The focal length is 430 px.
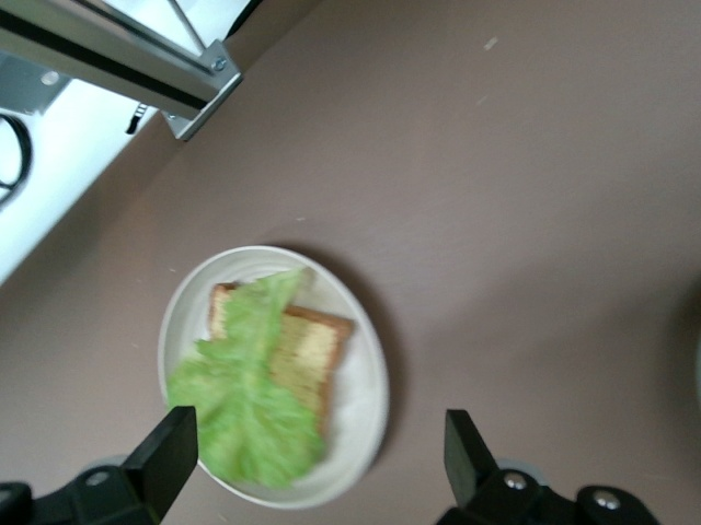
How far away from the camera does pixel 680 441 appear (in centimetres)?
24.0

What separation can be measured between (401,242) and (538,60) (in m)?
0.143

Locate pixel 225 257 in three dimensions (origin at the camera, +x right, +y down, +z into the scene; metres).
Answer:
(-0.098, -0.005, 0.326)

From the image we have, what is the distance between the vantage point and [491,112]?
0.895ft

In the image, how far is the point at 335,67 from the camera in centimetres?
31.2

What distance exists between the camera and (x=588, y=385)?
0.257 m

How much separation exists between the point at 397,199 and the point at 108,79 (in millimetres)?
200

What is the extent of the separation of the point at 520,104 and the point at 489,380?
179 mm

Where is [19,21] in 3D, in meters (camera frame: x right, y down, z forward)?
(-0.164, -0.119, 0.207)

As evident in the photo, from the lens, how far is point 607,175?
0.819 feet

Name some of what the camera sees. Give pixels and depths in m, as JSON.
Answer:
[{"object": "lettuce", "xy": [242, 406], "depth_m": 0.303}]

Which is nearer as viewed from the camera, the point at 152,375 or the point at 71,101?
the point at 152,375

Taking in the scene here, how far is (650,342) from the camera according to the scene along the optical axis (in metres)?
0.244

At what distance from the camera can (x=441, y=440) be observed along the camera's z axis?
294 mm

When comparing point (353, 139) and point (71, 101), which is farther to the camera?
point (71, 101)

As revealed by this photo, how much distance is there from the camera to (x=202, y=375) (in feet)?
1.005

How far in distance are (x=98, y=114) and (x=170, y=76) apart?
0.539ft

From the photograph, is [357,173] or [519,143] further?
[357,173]
